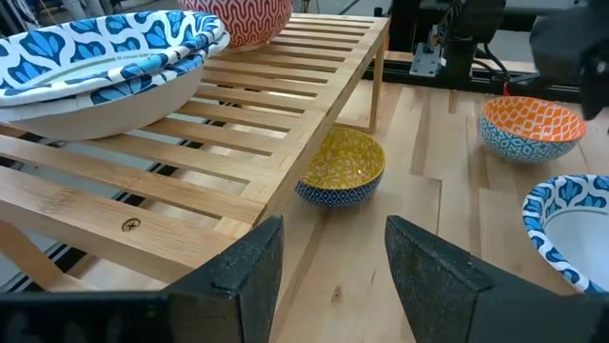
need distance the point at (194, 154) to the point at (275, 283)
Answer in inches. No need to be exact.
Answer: 5 inches.
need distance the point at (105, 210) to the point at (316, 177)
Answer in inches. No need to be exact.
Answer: 11 inches.
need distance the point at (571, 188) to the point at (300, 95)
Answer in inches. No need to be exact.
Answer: 12 inches.
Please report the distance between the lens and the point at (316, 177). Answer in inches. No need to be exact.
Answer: 16 inches.
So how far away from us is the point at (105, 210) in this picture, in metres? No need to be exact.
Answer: 0.15 metres.
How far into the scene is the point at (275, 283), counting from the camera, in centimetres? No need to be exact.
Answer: 9 centimetres.
